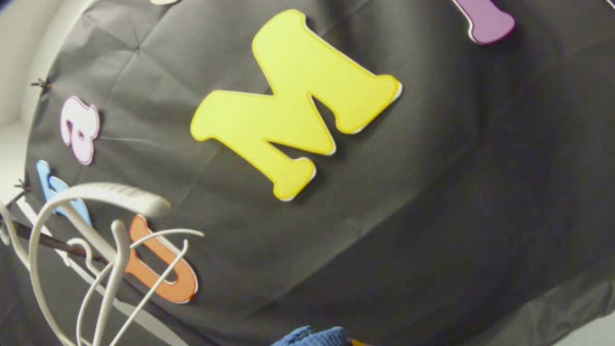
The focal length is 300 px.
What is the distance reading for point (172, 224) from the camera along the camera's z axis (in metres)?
0.661

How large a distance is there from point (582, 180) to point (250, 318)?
0.951 meters

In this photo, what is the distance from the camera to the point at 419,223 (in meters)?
0.555

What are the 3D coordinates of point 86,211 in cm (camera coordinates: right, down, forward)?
(-72.3, 9.2, 74.3)

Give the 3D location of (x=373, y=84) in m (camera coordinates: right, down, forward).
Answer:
(0.104, -0.173, 0.462)

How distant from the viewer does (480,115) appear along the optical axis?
45.4 centimetres

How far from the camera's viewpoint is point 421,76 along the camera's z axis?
44.7 cm

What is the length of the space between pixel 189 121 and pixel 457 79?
520 mm

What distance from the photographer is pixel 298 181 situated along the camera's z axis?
0.550m

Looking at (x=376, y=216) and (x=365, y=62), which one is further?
(x=376, y=216)

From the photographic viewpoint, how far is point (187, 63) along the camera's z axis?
21.61 inches

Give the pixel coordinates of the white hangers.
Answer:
(99, 268)

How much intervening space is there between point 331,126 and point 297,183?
0.141 metres

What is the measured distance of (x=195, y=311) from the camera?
0.731 m

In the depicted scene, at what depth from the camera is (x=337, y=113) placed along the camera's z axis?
48.9cm

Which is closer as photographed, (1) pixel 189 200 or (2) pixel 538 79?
(2) pixel 538 79

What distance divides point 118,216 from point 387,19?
2.800 feet

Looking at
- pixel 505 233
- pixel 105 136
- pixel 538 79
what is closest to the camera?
pixel 538 79
